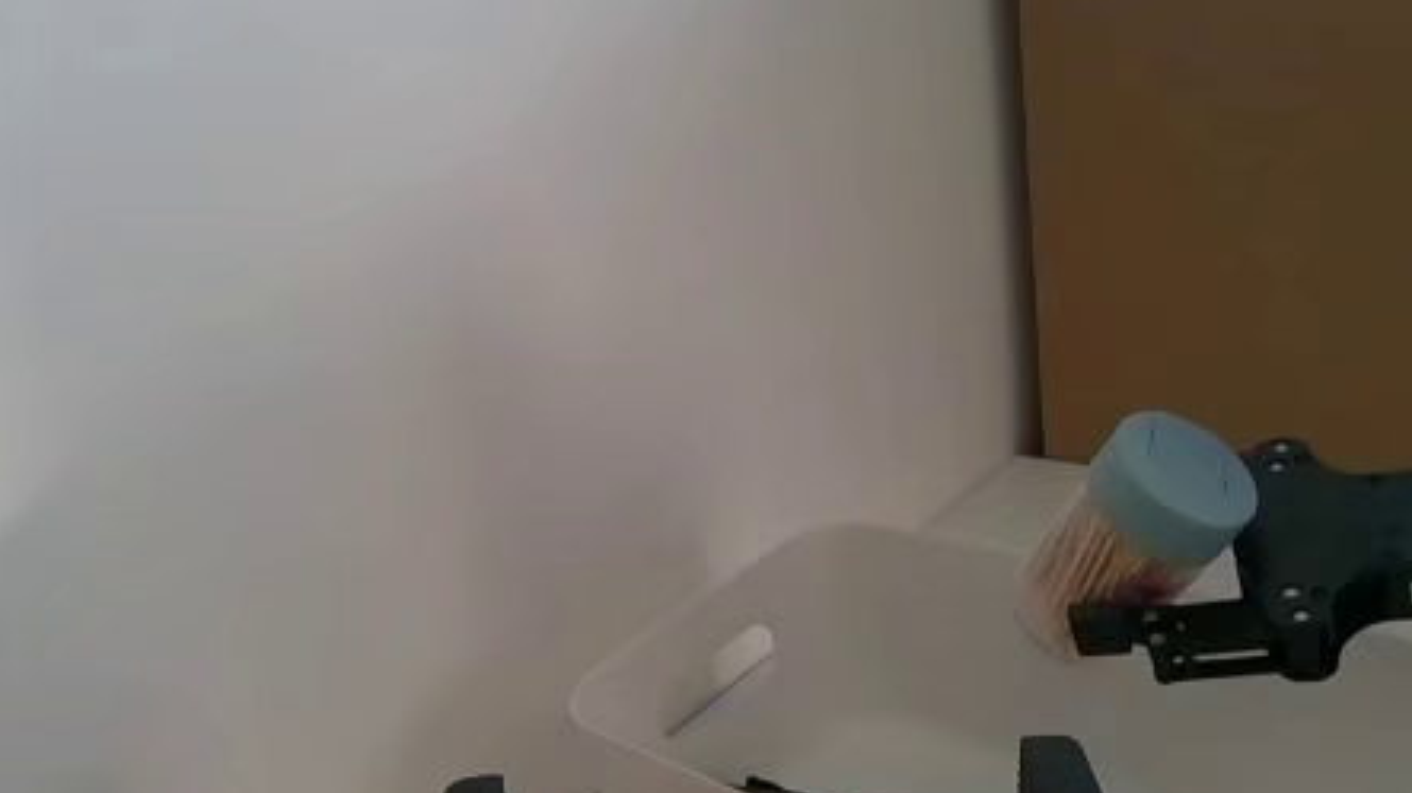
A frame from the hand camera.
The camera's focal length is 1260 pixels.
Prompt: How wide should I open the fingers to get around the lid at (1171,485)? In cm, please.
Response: My estimate is 4.7 cm.

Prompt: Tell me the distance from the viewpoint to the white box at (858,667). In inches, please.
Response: Depth: 25.0 in.

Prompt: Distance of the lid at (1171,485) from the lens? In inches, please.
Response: Its depth is about 15.3 in.

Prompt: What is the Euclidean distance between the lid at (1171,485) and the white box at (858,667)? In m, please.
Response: Just about 0.277 m.

